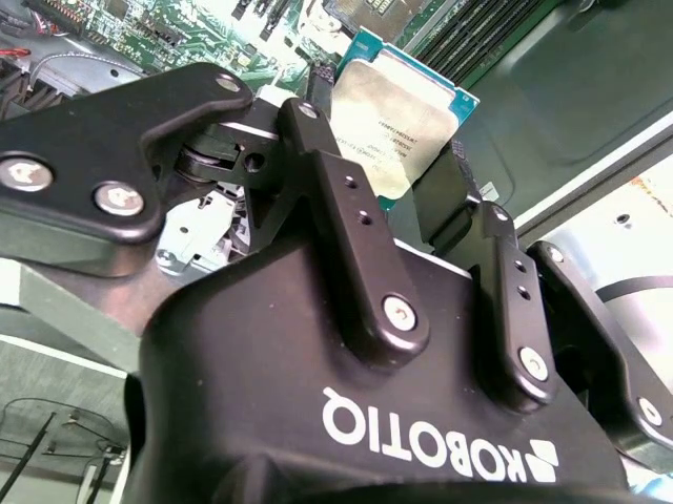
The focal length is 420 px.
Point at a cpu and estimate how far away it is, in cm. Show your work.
Position in the image: (394, 120)
Endpoints: (335, 86), (438, 153)
Size in pixels = √((438 − 335)² + (153 − 86)²) = 123 px
Physical size ≈ 4.1 cm
Distance = focal length × physical size / size in pixels = 420 × 4.1 / 123 = 14.0 cm
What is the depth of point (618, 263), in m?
0.35
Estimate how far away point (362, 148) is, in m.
0.14
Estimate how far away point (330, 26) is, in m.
0.27
